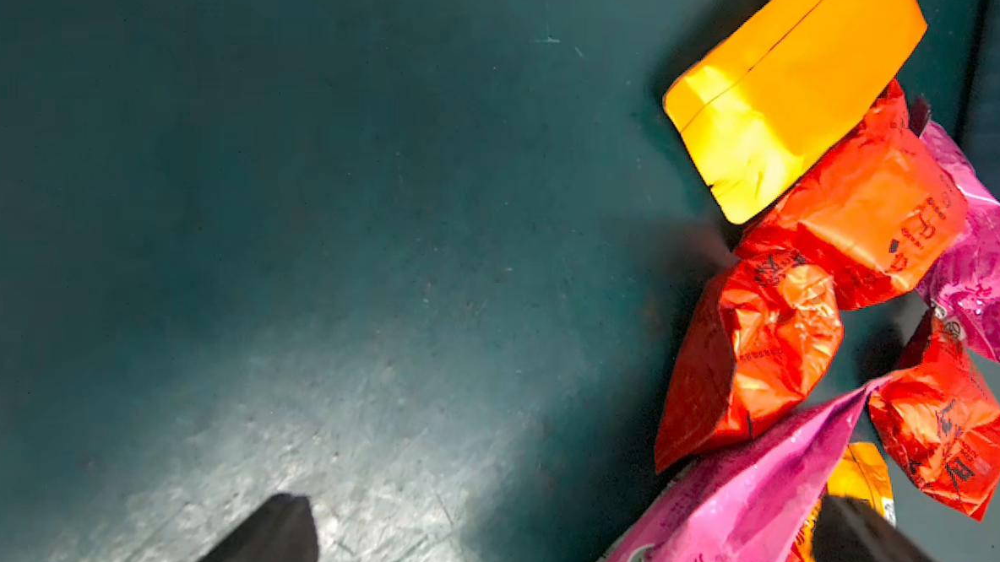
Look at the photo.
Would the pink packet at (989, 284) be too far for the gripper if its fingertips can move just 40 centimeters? no
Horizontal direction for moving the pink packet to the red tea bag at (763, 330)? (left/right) left
